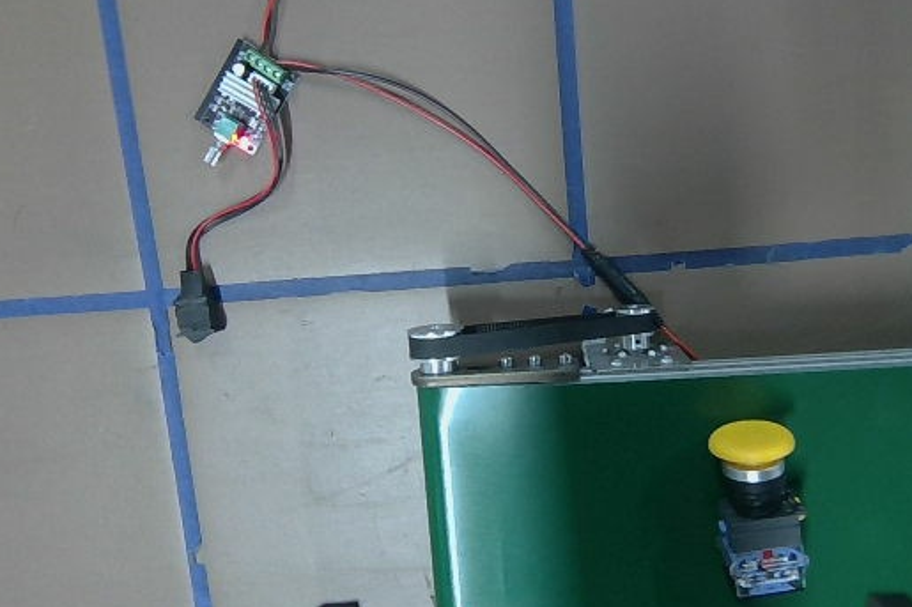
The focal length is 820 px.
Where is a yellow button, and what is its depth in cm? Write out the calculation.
Location: (748, 443)
Edges: (709, 445), (794, 445)
Span in pixels = 794 - 709 = 85 px
Real span ≈ 3.9 cm
Distance = focal length · real span / span in pixels = 820 · 3.9 / 85 = 37.6 cm
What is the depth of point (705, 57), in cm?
43.7
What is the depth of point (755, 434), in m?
0.390
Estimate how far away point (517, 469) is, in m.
0.399
